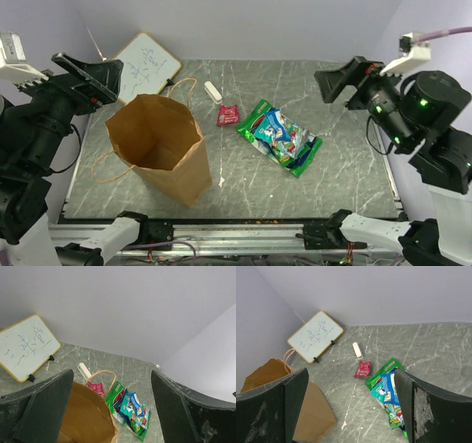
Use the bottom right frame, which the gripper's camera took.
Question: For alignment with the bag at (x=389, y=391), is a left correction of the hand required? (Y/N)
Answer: N

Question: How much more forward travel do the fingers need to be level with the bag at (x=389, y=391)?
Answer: 13.7 cm

